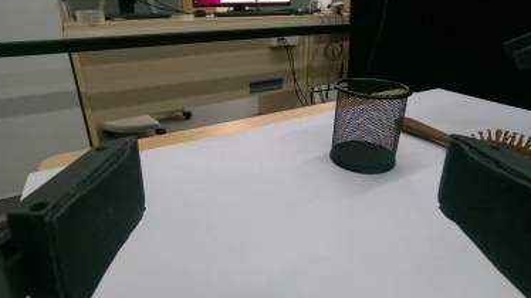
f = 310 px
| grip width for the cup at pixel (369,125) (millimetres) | 77 |
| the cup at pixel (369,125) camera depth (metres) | 0.347 |
